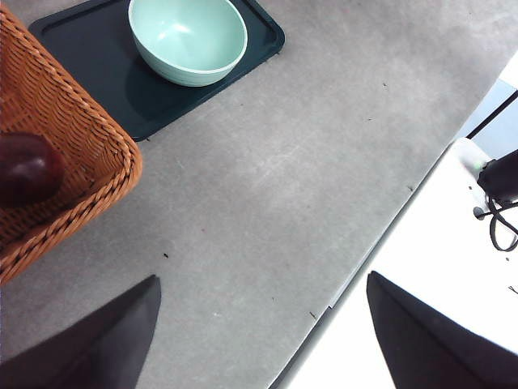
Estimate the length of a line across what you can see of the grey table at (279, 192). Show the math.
Real size ≈ 25.3 cm
Opposite edges: (190, 113), (358, 263)
Apparent size = √((358 - 190)² + (263 - 113)²) = 225 px
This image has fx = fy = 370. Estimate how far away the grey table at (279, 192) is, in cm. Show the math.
Depth = focal length · real size / apparent size = 370 · 25.3 / 225 = 41.6 cm
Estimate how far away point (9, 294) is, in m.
0.295
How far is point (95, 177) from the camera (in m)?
0.336
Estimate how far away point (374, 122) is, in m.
0.499
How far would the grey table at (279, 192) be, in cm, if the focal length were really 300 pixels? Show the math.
Depth = focal length · real size / apparent size = 300 · 25.3 / 225 = 33.7 cm
